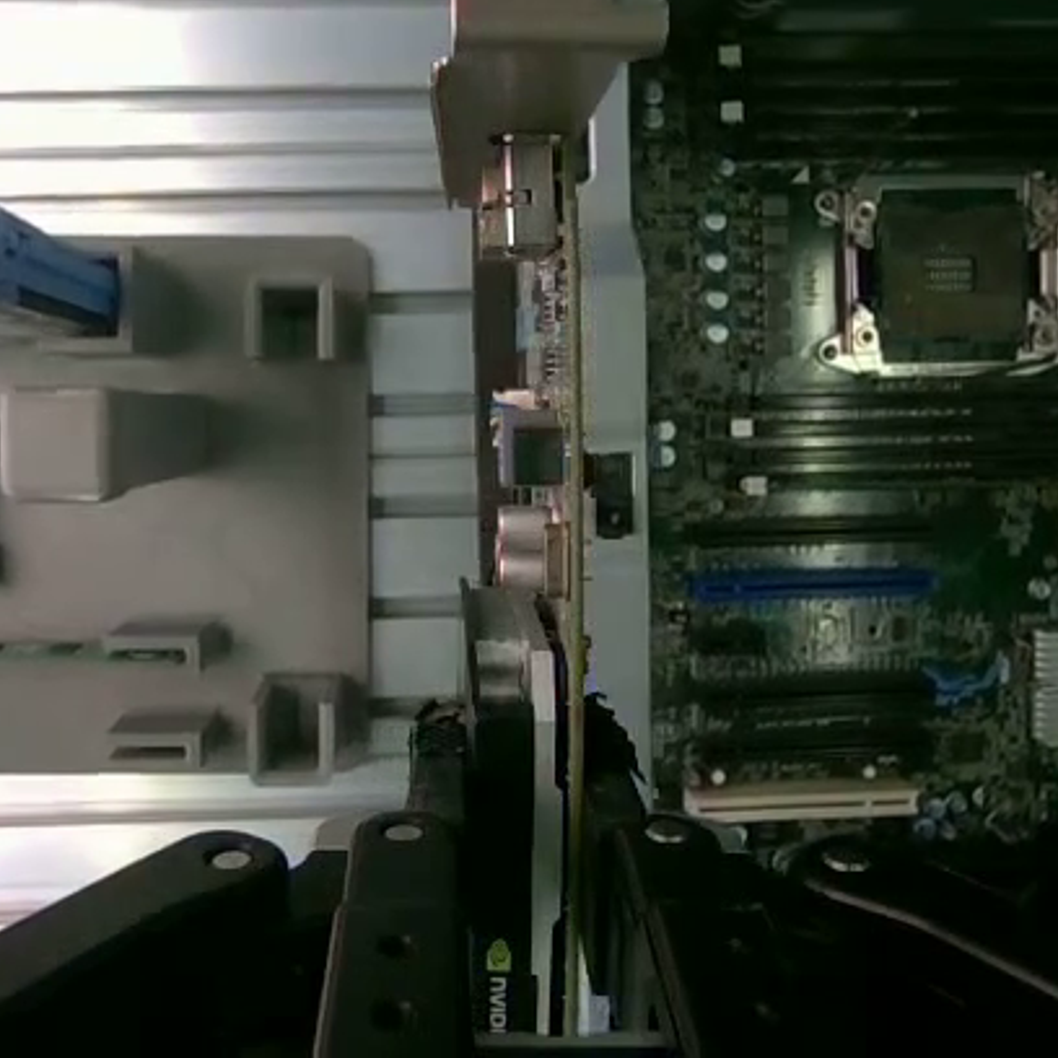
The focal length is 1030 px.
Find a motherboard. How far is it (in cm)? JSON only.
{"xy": [976, 333], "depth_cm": 38.6}
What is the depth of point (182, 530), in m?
0.395
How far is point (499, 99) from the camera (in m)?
0.133
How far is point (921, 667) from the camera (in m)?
0.392
